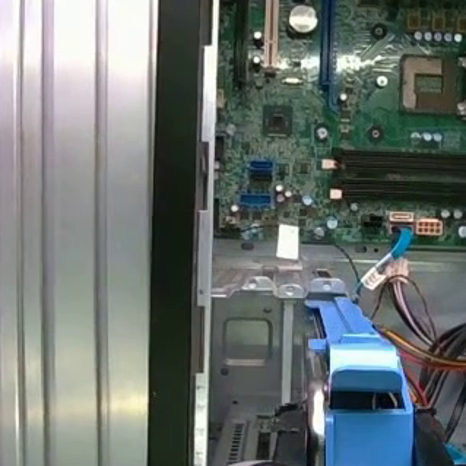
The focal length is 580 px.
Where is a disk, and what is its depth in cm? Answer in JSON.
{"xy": [365, 427], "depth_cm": 13.7}
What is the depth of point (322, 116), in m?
0.426
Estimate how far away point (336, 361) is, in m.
0.143
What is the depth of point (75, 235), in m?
0.436
